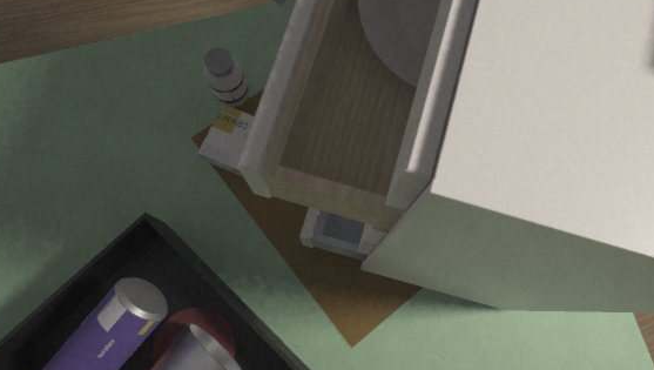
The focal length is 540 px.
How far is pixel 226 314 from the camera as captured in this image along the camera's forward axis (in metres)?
0.630

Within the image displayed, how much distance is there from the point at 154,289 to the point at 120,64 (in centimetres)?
31.2

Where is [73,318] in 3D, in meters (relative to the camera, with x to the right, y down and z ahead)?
(-0.275, 0.146, 0.630)

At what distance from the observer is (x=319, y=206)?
1.218 ft

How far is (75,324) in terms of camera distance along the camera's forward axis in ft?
2.062

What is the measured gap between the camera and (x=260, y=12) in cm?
71.7

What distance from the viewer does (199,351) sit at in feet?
1.772

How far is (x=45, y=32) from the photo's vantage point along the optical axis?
136.9 centimetres

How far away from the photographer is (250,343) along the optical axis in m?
0.623

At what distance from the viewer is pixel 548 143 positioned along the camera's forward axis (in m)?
0.216

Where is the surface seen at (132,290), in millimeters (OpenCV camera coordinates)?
(-174, 95, 513)

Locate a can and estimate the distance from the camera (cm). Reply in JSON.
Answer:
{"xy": [99, 347], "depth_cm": 50.4}
